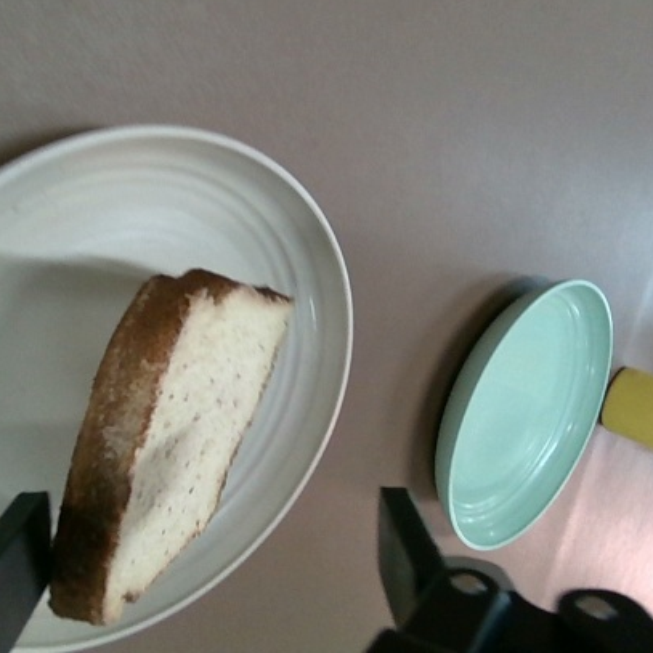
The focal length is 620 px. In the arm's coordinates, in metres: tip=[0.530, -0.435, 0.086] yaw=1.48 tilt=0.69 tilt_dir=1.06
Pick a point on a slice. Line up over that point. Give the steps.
Slice: pixel (185, 368)
Where the gripper would land: (193, 485)
Gap right in the image ≈ -0.004 m
Gap up in the image ≈ 0.041 m
Image right, in the arm's axes = (cos(yaw), sin(yaw)) = (cos(1.48), sin(1.48)) = (0.091, 0.996)
Image up, in the arm's axes = (-sin(yaw), cos(yaw)) = (-0.996, 0.091)
Move = gap right × image right + gap up × image up = -0.004 × (0.091, 0.996) + 0.041 × (-0.996, 0.091) = (-0.041, 0.000) m
Goal = tip + move = (0.530, -0.435) + (-0.041, 0.000) = (0.489, -0.435) m
Distance to move = √((-0.041)² + 0.000²) = 0.041 m
Lined up before the move (within 0.02 m)? 0.041 ≥ 0.02, so no
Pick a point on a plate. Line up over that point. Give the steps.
Plate: pixel (528, 392)
Where the gripper would land: (193, 485)
Gap right in the image ≈ 0.323 m
Gap up in the image ≈ -0.124 m (measured parallel to the ground, though from here the point appears above the landing spot)
Image right, in the arm's axes = (cos(yaw), sin(yaw)) = (cos(1.48), sin(1.48)) = (0.091, 0.996)
Image up, in the arm's axes = (-sin(yaw), cos(yaw)) = (-0.996, 0.091)
Move = gap right × image right + gap up × image up = 0.323 × (0.091, 0.996) + (-0.124) × (-0.996, 0.091) = (0.153, 0.310) m
Goal = tip + move = (0.530, -0.435) + (0.153, 0.310) = (0.683, -0.125) m
Distance to move = √(0.153² + 0.310²) = 0.346 m
Lined up before the move (within 0.02 m)? 0.346 ≥ 0.02, so no
